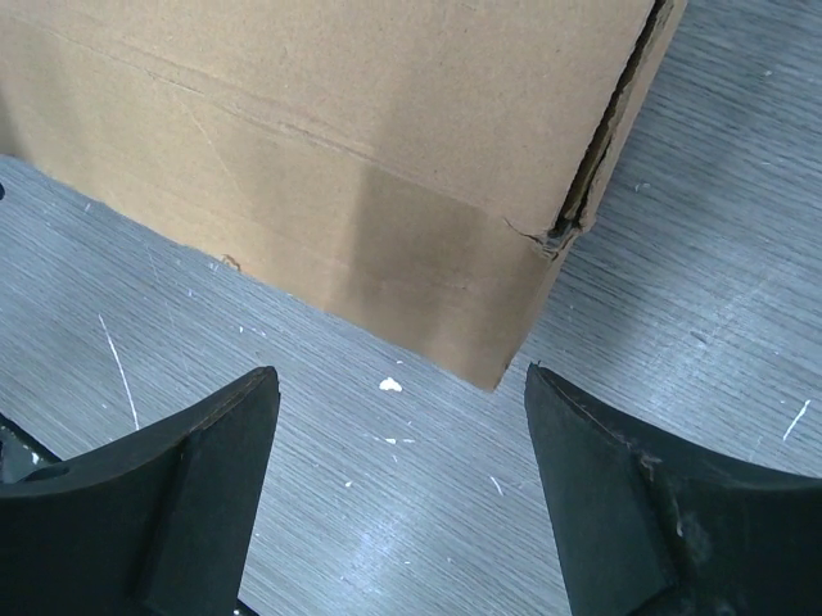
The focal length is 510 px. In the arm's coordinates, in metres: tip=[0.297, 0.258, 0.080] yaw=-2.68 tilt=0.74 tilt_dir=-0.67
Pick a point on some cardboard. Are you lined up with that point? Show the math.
Cardboard: pixel (398, 161)
Going straight down, the gripper lands at: (456, 324)
Gap right in the image ≈ 0.002 m
Gap up in the image ≈ 0.060 m
Image right, in the arm's axes = (cos(yaw), sin(yaw)) = (cos(-2.68), sin(-2.68)) = (-0.895, -0.445)
Image up, in the arm's axes = (-sin(yaw), cos(yaw)) = (0.445, -0.895)
Move = gap right × image right + gap up × image up = 0.002 × (-0.895, -0.445) + 0.060 × (0.445, -0.895) = (0.025, -0.055) m
New position = tip + move = (0.297, 0.258) + (0.025, -0.055) = (0.322, 0.203) m
Length of the move = √(0.025² + (-0.055)²) = 0.060 m
Lined up (within 0.02 m)? 0.060 ≥ 0.02, so no
